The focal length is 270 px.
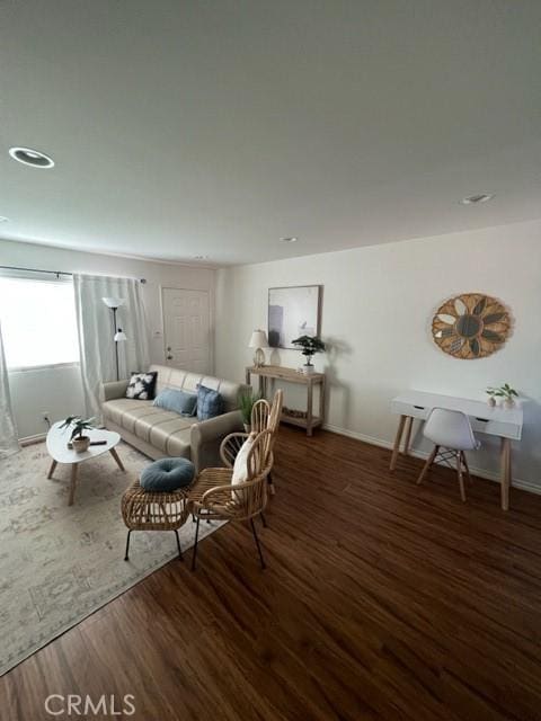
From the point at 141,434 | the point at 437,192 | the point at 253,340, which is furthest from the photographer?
the point at 253,340

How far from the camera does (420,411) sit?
261 cm

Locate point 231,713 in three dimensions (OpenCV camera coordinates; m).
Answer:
(-0.16, 1.43, 1.09)

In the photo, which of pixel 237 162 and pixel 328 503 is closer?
pixel 237 162

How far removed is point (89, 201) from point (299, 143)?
1608mm

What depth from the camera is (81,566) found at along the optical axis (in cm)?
171

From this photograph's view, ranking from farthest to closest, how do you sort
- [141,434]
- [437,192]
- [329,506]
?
[141,434], [329,506], [437,192]

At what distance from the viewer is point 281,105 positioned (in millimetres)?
1046

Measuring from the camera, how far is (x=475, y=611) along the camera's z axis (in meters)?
1.50

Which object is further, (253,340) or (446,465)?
(253,340)

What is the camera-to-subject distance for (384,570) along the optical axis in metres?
1.72

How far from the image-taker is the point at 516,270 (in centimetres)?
241

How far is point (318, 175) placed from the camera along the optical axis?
61.6 inches

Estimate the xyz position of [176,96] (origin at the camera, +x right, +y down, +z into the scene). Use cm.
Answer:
(-35, -98, 100)

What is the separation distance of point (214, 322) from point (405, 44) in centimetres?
471

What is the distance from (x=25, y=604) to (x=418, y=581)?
226 centimetres

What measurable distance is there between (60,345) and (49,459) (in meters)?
1.44

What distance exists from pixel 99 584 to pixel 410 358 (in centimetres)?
327

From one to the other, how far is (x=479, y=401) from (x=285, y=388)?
2.41m

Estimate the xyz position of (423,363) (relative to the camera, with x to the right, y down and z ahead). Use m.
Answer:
(1.69, 0.03, 2.98)

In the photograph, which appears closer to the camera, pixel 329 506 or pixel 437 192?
pixel 437 192

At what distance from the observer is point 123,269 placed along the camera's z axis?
13.0ft

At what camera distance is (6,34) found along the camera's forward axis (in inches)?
30.4
